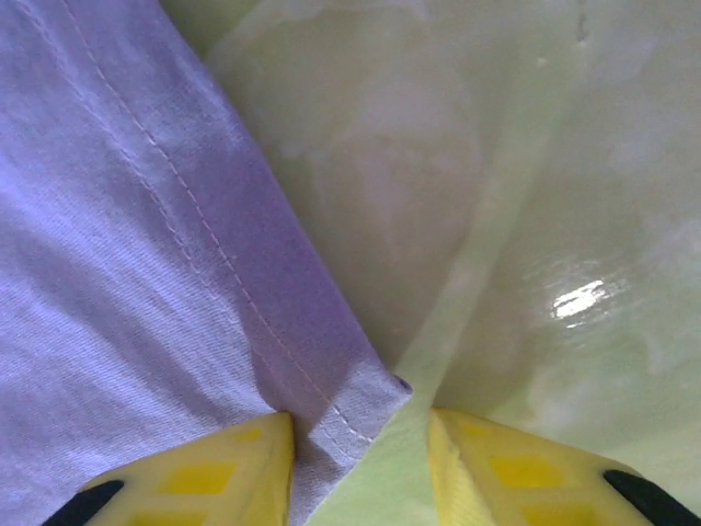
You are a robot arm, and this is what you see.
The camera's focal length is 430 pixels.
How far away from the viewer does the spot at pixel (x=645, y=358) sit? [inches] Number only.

3

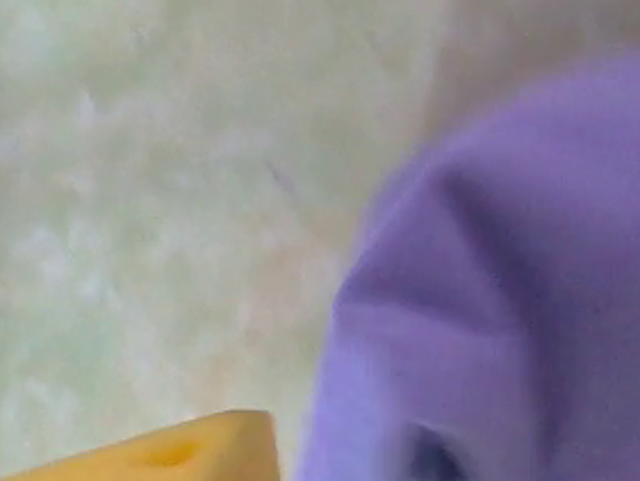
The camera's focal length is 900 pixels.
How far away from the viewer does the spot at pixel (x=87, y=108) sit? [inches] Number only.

11

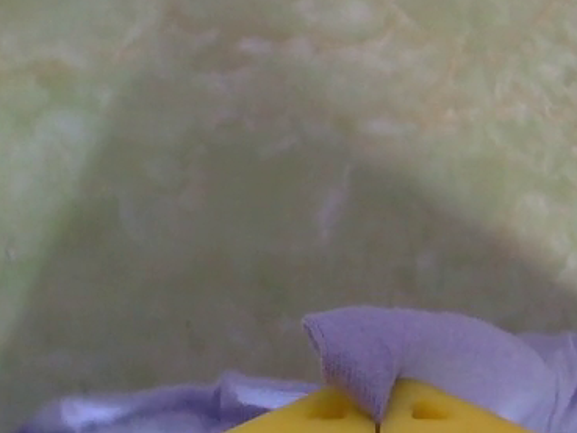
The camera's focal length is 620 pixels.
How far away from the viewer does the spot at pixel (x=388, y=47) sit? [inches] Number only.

12

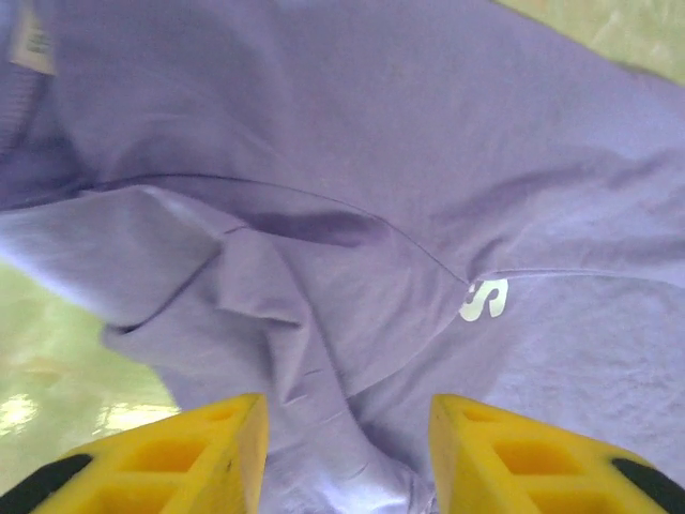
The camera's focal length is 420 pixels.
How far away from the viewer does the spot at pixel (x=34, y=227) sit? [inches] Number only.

6

